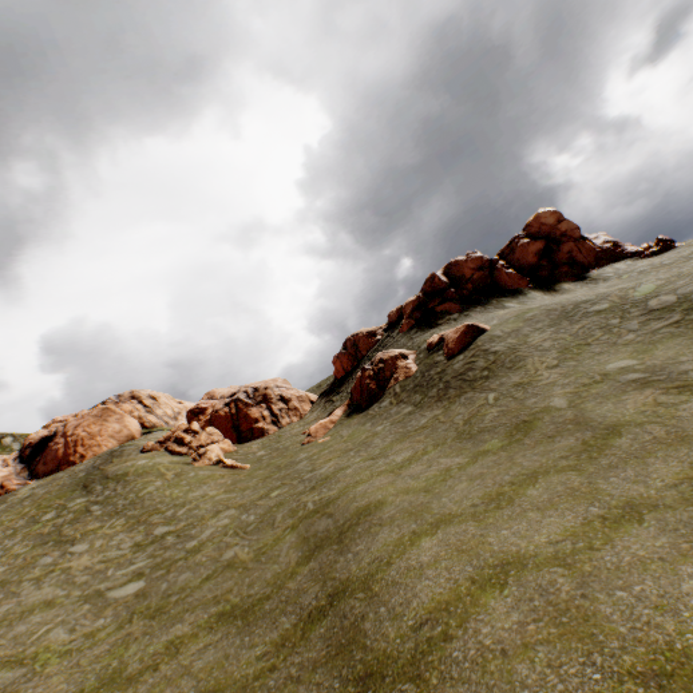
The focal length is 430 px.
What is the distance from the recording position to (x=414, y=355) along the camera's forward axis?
100 feet

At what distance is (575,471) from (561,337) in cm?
1205

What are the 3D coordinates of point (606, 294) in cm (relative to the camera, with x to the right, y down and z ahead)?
(1481, -287, 2319)

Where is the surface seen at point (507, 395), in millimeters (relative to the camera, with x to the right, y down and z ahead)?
(7030, 2149, 17998)

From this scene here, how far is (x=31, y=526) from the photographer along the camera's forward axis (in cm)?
2599

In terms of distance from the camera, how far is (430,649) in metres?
6.61

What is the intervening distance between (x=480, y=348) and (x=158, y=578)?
1849cm

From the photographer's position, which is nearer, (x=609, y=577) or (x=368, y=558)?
(x=609, y=577)

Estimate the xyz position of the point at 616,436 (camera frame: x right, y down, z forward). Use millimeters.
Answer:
(7589, 2556, 11422)

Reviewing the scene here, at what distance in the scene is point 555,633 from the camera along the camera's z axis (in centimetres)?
575

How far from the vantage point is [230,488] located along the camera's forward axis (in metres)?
24.8

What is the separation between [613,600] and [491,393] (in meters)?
13.4

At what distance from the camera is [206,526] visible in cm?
2012

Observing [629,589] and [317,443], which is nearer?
[629,589]

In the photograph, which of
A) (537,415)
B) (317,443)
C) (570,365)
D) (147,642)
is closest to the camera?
(147,642)

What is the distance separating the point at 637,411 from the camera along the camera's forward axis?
1231 cm

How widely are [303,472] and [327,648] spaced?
14159mm

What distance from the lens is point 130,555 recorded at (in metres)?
19.8

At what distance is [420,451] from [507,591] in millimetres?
10361

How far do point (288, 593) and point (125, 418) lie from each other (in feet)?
129

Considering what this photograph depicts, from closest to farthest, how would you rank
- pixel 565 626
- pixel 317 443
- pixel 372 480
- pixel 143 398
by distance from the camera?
1. pixel 565 626
2. pixel 372 480
3. pixel 317 443
4. pixel 143 398

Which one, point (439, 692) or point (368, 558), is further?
point (368, 558)

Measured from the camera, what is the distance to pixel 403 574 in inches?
349
